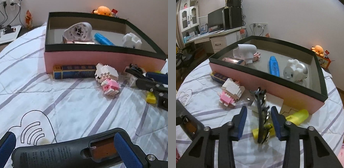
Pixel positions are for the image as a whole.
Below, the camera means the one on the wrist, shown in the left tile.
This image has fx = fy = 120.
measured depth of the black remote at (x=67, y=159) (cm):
11
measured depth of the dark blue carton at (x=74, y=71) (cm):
20
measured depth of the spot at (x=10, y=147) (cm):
8
